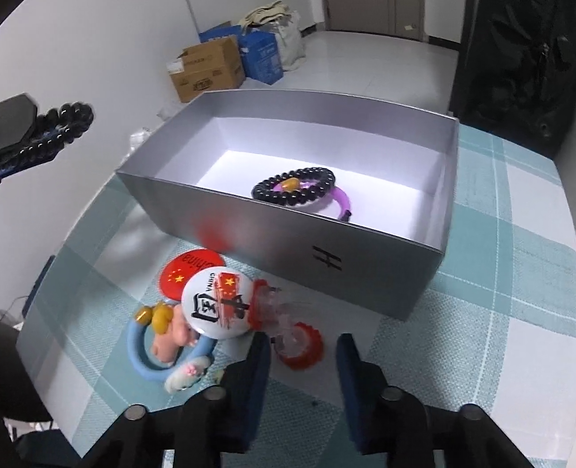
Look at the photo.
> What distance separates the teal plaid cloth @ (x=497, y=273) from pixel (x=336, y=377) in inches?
~4.4 inches.
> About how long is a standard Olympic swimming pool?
An Olympic swimming pool is 50 metres long.
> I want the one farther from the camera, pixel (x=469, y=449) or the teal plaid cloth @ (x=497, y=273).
The teal plaid cloth @ (x=497, y=273).
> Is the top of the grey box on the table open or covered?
Open
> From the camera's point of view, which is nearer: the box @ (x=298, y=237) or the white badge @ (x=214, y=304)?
The box.
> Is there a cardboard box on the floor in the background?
Yes, a brown cardboard box is on the floor behind the table.
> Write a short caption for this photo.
A robot gripper reaches toward small trinkets beside a grey box on a checked tablecloth.
